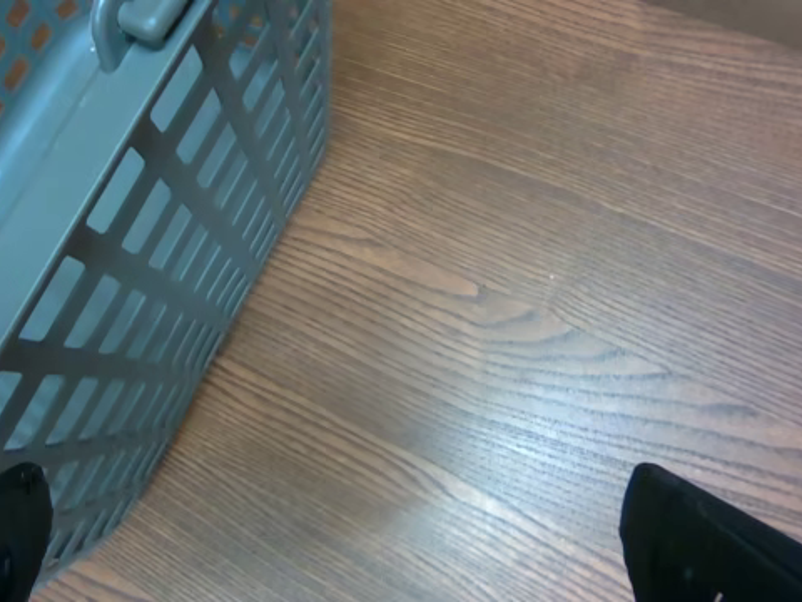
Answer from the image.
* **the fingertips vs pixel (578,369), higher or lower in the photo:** lower
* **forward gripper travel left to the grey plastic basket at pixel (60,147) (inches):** 2.5
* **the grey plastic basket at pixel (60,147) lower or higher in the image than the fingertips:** higher
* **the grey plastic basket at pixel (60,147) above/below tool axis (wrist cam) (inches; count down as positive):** -1.9
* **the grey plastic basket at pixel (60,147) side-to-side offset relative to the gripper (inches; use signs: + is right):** -2.5
